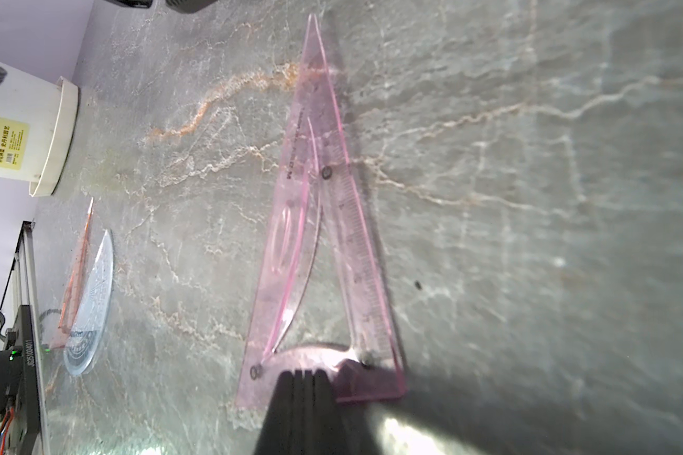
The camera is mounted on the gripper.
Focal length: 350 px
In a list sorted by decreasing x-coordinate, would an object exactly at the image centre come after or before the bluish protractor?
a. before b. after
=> a.
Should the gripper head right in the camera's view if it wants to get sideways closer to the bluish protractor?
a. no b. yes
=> a.
